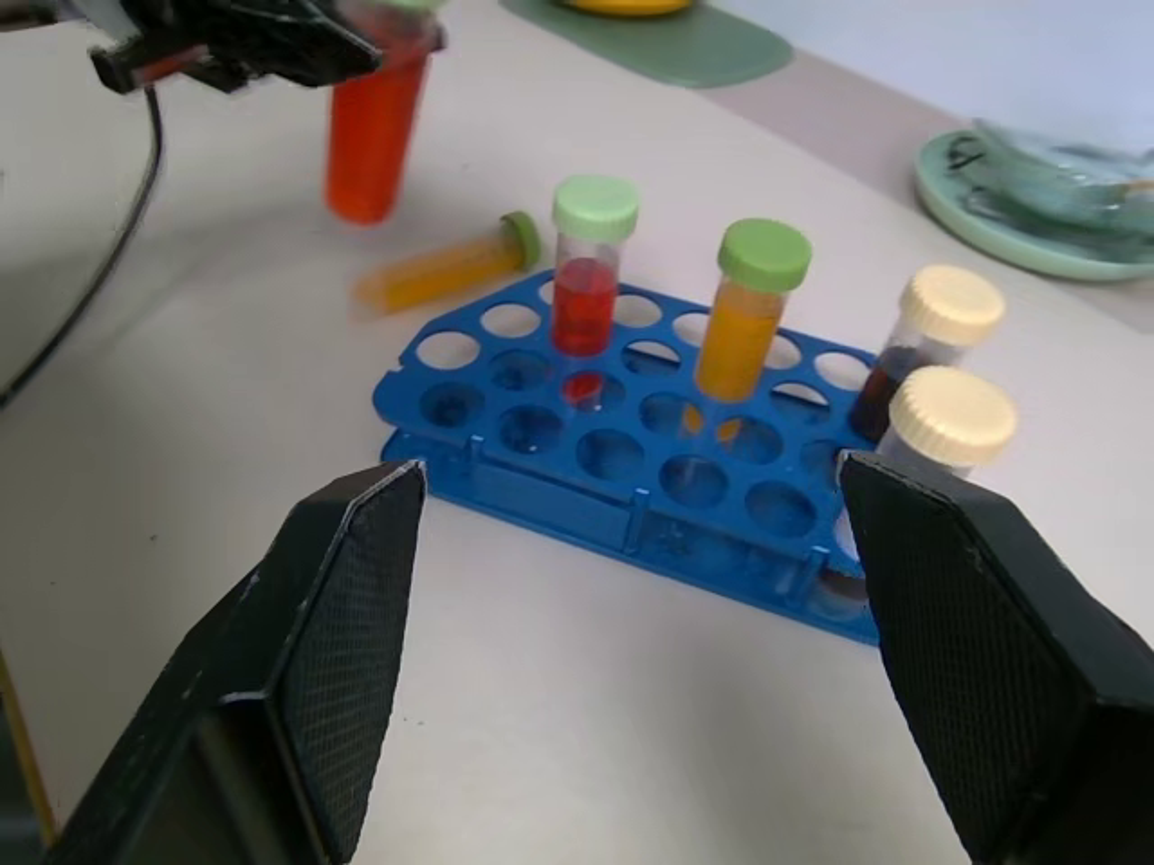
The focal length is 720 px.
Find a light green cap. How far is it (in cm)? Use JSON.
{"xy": [595, 208], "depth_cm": 27.2}
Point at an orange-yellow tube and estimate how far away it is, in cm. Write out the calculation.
Position in the image: (444, 267)
Edges: (366, 307), (538, 233)
Apparent size = sqrt((538 - 366)^2 + (307 - 233)^2) = 187 px
Real size ≈ 10.6 cm
Distance from the camera = focal length * real size / apparent size = 720 * 10.6 / 187 = 40.8 cm
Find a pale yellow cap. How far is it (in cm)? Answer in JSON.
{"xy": [936, 451], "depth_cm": 21.1}
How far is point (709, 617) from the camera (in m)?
0.288
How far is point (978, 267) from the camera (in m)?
0.481
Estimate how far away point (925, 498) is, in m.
0.079
